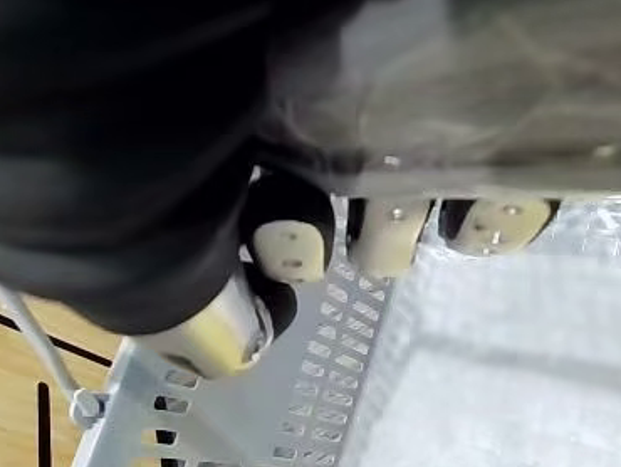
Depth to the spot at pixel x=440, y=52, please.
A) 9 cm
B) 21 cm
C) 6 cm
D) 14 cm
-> C
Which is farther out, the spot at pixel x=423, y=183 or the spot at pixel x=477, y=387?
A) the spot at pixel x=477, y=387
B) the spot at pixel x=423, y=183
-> A
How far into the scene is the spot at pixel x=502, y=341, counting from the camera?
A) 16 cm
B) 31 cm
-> B
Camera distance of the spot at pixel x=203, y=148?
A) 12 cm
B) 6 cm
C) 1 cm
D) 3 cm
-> B
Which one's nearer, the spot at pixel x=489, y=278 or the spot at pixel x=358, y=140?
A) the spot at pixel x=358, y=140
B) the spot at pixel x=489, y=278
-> A
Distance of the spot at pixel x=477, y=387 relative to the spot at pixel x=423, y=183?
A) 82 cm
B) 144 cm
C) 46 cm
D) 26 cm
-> D
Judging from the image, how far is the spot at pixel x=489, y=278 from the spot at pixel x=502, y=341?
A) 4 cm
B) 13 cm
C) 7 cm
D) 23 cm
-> A
